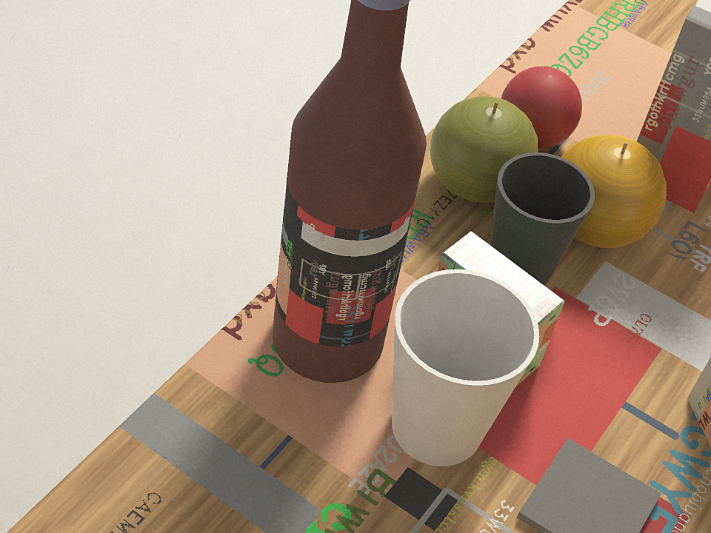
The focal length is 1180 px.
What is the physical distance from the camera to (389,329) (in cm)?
80.8

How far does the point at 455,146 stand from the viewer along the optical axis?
85.0 cm

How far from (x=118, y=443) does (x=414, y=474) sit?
0.185 meters

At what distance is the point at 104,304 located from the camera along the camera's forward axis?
1567mm

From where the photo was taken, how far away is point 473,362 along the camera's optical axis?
749 millimetres

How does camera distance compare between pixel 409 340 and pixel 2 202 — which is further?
pixel 2 202

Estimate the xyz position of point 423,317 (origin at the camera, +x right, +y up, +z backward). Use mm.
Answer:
(42, -32, -722)

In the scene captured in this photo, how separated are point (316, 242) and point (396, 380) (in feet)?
0.321

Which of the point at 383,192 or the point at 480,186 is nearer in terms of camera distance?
the point at 383,192

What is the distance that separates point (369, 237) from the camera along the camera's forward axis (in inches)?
26.28

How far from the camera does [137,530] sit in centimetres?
69.1

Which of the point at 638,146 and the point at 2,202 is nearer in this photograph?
the point at 638,146

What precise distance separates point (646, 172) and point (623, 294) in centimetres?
9.0

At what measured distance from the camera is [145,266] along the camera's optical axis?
161.8 cm

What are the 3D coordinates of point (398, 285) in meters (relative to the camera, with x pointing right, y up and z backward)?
(0.031, -0.013, -0.835)

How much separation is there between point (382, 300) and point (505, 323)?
0.076 metres

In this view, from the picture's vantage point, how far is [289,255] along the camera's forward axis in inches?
27.75
